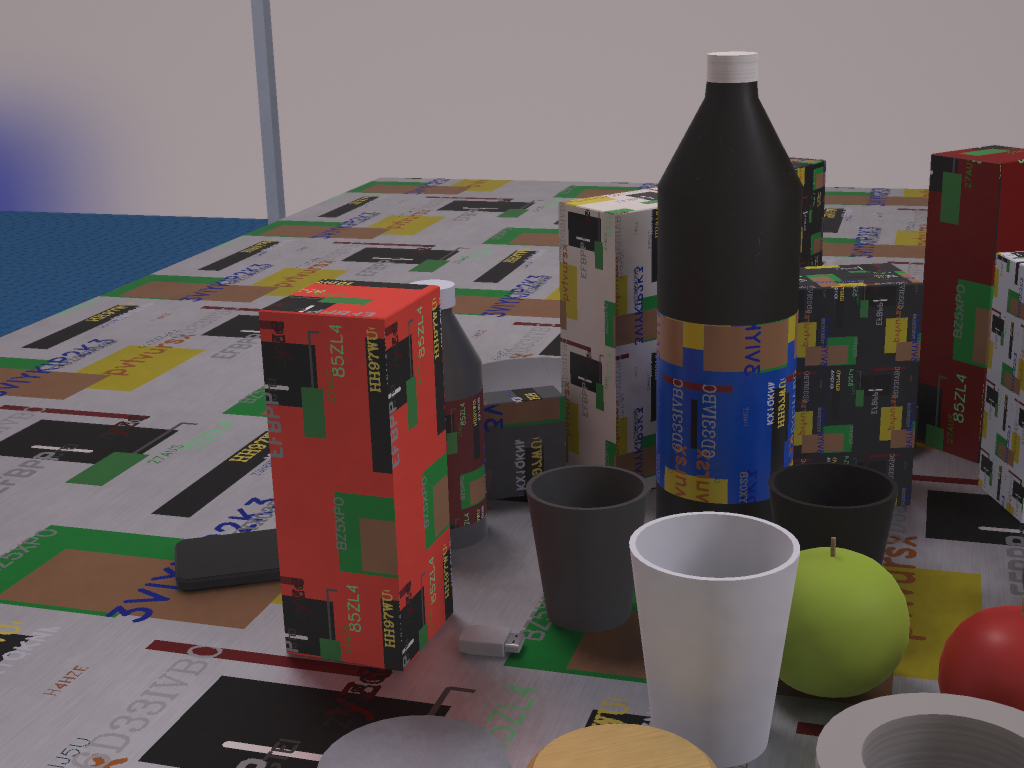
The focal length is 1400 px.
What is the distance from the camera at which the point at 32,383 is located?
1.30 metres

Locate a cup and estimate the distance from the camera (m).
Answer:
(586, 542), 0.774 m

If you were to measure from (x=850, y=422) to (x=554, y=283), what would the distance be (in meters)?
0.73

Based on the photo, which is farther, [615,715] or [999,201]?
[999,201]

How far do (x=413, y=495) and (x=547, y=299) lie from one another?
2.704ft

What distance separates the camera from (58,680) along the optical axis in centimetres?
76.1

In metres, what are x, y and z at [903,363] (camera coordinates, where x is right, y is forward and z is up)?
(0.262, 0.934, 0.014)

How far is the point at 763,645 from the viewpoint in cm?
64.2

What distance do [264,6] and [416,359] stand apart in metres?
3.26

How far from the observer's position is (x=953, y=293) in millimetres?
1028

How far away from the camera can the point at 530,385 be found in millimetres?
1195

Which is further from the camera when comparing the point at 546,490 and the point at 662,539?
the point at 546,490

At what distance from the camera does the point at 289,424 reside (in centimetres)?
73.8

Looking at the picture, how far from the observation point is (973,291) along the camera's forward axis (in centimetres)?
101.2

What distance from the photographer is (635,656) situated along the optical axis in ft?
2.53

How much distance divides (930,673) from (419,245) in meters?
1.22

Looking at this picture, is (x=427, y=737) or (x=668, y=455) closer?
(x=427, y=737)

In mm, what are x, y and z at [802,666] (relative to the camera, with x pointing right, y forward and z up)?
(145, 695, -141)
